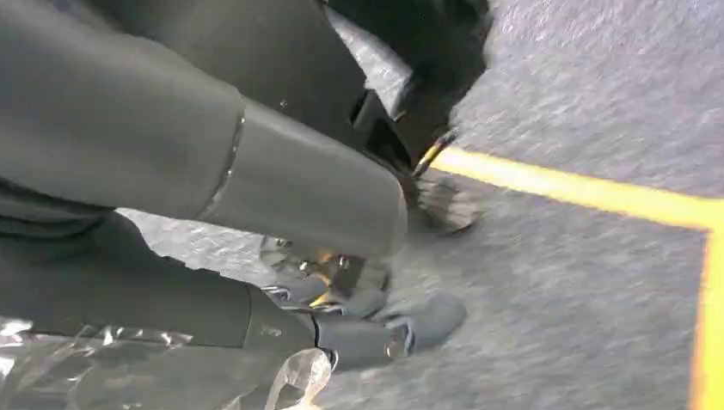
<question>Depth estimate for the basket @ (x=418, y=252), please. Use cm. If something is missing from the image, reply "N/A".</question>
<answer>N/A</answer>
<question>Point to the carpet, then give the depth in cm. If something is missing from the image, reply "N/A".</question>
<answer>(x=600, y=102), 72cm</answer>
